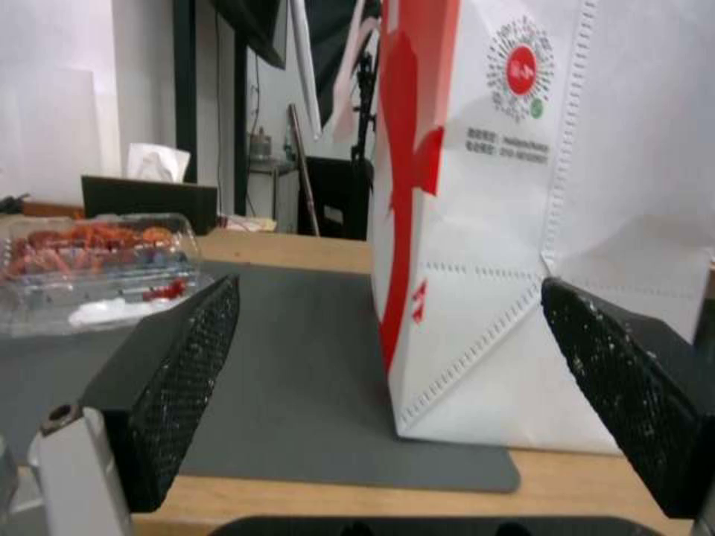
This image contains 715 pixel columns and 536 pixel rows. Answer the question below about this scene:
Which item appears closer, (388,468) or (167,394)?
(167,394)

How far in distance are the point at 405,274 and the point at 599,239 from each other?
125 millimetres

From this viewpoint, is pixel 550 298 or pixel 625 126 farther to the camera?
pixel 625 126

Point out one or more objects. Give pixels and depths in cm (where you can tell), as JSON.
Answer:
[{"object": "clear clamshell box", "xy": [97, 263]}, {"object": "takeout bag", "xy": [522, 246], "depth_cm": 23.0}]

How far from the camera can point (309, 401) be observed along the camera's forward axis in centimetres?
28.1

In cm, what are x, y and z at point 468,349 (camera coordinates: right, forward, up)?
(7.2, 24.0, -4.2)

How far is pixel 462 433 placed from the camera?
24.9 cm

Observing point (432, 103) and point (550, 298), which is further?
point (432, 103)

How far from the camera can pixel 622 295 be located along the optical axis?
234 millimetres

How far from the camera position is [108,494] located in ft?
0.192

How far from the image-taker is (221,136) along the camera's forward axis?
4.209 feet

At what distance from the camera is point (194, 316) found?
92mm

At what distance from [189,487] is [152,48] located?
954 millimetres

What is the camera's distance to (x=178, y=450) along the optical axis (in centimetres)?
8.4

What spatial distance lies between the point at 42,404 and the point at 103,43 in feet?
2.356

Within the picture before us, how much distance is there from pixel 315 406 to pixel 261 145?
177.3 centimetres

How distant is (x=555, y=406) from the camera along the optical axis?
0.246 meters

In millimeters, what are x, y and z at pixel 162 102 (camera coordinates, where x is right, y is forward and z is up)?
(-528, 962, 330)
